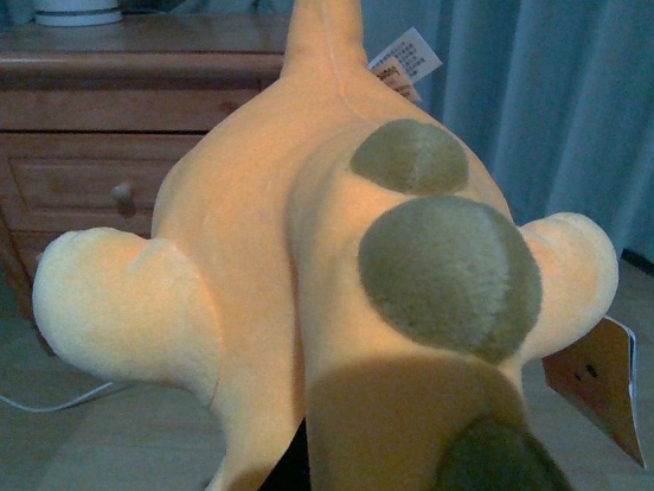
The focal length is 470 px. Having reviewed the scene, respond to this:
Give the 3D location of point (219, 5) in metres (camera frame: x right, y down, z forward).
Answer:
(-0.195, -0.437, 0.849)

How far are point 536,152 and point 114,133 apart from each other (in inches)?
28.42

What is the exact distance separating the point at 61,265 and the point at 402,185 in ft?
0.32

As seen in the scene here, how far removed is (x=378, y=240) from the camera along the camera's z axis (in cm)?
6.6

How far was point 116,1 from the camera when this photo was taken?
758mm

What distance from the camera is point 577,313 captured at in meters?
0.14

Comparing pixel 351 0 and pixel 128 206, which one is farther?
pixel 128 206

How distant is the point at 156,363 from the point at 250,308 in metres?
0.03

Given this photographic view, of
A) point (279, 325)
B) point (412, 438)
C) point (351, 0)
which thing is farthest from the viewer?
point (351, 0)

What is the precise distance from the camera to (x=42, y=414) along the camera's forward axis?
75.4 cm

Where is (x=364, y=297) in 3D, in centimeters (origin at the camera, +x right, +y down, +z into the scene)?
(0.5, 0.7, 6.6)

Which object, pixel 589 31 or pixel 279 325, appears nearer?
pixel 279 325

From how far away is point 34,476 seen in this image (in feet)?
2.19

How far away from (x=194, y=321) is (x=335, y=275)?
0.06 m

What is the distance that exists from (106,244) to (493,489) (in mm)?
113

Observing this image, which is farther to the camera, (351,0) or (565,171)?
(565,171)

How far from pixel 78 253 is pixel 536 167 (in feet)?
2.97

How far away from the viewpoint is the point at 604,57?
779 mm

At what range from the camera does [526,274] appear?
6.1 centimetres

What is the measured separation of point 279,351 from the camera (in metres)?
0.11

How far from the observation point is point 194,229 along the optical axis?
12.6 cm

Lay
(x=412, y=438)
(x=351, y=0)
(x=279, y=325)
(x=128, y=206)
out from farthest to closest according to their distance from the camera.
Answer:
(x=128, y=206) > (x=351, y=0) > (x=279, y=325) > (x=412, y=438)

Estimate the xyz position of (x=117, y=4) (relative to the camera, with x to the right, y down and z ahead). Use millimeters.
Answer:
(-346, -399, 772)
